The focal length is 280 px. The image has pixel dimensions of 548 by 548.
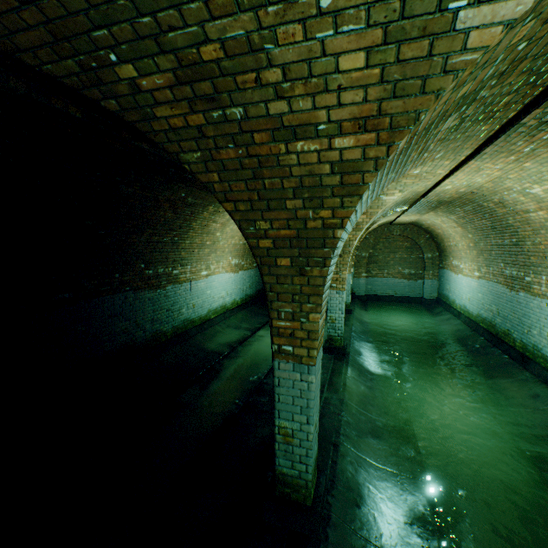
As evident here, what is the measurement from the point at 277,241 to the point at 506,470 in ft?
17.3

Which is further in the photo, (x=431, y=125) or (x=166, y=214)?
(x=166, y=214)

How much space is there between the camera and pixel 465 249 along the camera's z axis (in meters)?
11.2

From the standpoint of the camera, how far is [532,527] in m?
3.47

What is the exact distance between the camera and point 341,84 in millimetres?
1643

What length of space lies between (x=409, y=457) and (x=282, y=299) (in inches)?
149

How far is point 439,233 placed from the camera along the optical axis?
522 inches

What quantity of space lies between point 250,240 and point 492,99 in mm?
2370

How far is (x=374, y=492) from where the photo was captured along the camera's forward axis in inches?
146

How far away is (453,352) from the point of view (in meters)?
8.88

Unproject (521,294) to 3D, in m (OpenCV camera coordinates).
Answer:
(6.64, 0.56, 7.44)

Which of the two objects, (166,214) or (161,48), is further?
(166,214)

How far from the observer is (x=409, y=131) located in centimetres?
178

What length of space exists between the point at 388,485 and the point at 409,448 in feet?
3.31

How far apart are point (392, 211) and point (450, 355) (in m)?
5.18

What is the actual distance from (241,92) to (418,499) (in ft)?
16.6

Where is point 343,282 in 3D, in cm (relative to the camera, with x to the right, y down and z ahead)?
(187, 24, 753)

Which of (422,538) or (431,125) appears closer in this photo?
(431,125)

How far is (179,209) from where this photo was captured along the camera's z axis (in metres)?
7.13

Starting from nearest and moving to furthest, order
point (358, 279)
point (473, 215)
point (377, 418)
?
point (377, 418)
point (473, 215)
point (358, 279)

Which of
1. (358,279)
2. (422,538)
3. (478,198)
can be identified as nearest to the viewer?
(422,538)

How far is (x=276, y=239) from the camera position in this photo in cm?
258

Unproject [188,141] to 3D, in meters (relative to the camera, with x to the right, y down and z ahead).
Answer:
(-0.67, -1.04, 2.17)
